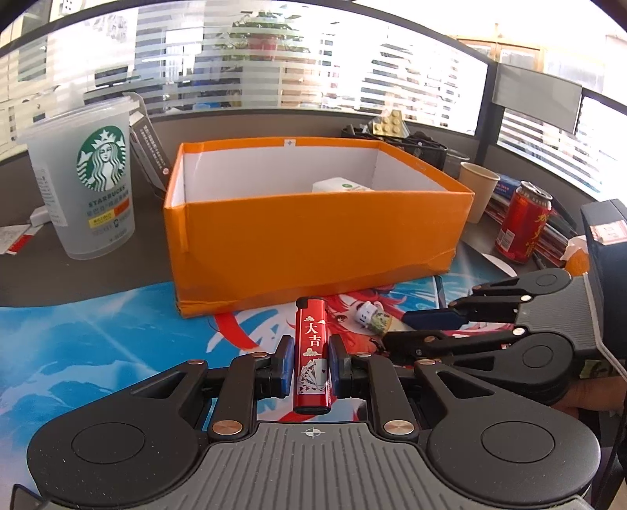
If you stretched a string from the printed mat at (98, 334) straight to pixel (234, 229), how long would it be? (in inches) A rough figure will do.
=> 6 inches or so.
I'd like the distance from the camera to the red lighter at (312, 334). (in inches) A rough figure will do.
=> The camera is 6 inches from the red lighter at (312, 334).
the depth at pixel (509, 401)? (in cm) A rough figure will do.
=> I'd estimate 6 centimeters.
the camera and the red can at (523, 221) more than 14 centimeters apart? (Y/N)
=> Y
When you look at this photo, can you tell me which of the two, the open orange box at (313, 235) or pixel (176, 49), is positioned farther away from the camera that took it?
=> It's pixel (176, 49).
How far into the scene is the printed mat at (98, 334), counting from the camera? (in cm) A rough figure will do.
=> Estimated at 20 centimeters.
